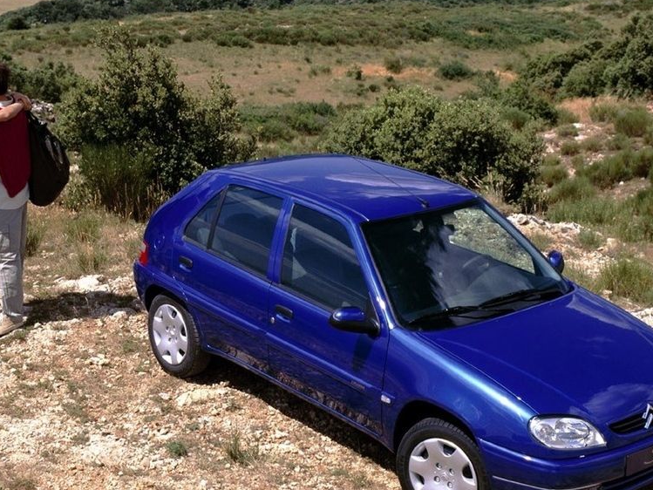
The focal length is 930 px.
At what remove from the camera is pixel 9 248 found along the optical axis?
6591 millimetres

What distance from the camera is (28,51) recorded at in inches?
1556

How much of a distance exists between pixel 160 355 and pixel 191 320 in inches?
19.3

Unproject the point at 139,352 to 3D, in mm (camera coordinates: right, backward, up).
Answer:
(-1340, -6630, -773)

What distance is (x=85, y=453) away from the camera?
522 cm

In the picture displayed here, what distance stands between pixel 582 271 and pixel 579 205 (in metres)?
4.05

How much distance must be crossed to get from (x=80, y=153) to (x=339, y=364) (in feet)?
24.9

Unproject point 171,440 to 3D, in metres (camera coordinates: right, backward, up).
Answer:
(-0.91, -5.40, -1.14)

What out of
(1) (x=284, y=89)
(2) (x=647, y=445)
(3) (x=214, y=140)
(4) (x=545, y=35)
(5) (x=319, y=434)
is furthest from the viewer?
(4) (x=545, y=35)

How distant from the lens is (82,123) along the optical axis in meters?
11.6

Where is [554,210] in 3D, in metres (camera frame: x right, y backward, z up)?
(2.98, -12.19, 0.45)

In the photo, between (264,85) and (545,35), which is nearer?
(264,85)

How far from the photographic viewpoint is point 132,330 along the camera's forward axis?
7.04 meters

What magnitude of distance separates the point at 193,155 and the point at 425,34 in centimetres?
3991

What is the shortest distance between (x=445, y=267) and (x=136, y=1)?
242 feet

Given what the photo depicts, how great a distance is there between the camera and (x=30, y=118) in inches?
259

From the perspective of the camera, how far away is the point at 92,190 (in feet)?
35.3

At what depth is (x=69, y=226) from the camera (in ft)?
30.9

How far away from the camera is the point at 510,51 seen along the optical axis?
4741 centimetres

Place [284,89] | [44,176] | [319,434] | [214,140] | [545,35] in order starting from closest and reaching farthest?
[319,434] → [44,176] → [214,140] → [284,89] → [545,35]

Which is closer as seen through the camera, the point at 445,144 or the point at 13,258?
the point at 13,258

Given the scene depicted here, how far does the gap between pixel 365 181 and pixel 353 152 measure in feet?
26.7

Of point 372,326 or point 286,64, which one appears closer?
point 372,326
